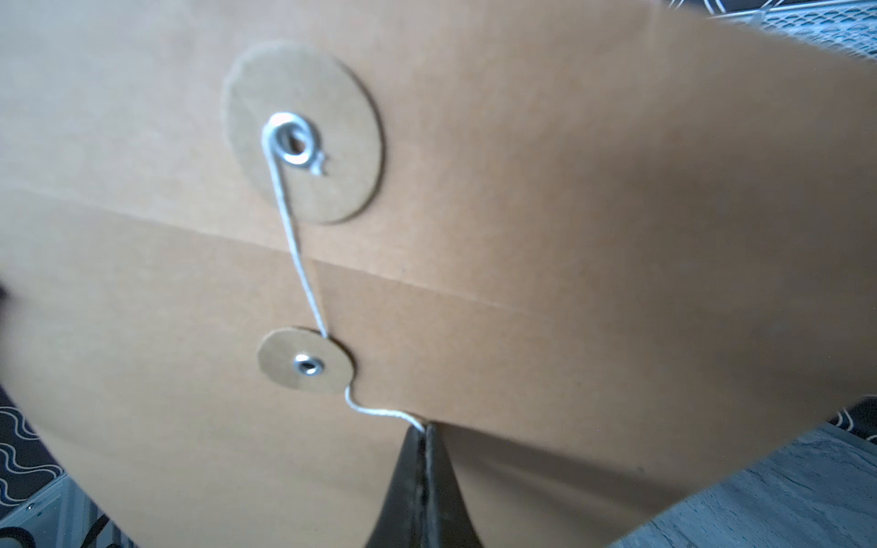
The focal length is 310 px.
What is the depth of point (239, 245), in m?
0.07
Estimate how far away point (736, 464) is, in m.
0.09
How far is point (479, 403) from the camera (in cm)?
8.7
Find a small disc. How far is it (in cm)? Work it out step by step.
Pixel: (303, 360)
Opposite edges: (258, 348), (353, 372)
Span in the image = sqrt((353 - 258)^2 + (372 - 348)^2) = 98 px
Actual span: about 2.6 cm
Depth = focal length * actual span / span in the image = 310 * 2.6 / 98 = 8.2 cm
